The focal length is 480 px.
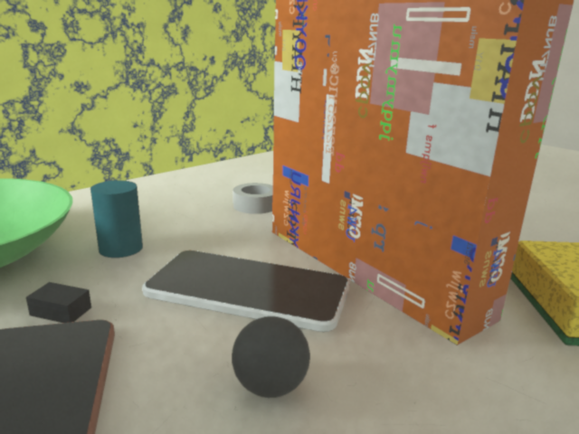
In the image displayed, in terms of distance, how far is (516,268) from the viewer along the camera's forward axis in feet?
1.253

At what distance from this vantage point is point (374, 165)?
1.099ft

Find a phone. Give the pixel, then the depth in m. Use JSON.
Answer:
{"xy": [251, 288], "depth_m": 0.351}

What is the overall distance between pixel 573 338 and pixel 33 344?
33.8 cm

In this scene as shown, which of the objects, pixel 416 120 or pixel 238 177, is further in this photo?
pixel 238 177

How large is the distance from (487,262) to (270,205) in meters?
0.265

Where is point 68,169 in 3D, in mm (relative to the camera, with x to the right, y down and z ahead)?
(-365, -78, 786)

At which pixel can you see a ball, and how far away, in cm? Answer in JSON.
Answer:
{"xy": [270, 356], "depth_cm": 23.9}

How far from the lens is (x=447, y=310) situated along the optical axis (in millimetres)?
308

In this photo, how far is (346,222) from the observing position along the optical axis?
0.372 metres

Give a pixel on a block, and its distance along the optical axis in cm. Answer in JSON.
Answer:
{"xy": [59, 302], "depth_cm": 31.5}

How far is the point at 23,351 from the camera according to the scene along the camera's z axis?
0.278 m

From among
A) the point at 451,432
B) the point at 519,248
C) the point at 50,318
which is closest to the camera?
the point at 451,432

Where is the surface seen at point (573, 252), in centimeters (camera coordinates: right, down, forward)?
(21.6, 2.7, 36.2)

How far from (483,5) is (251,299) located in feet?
0.754

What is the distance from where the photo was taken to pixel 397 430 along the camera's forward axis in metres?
0.241

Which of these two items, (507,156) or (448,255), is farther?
(448,255)

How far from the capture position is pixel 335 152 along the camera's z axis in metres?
0.366

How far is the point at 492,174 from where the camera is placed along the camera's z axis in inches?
10.45

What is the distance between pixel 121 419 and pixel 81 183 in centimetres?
64.5

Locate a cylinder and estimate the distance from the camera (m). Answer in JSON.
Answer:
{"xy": [117, 218], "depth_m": 0.395}
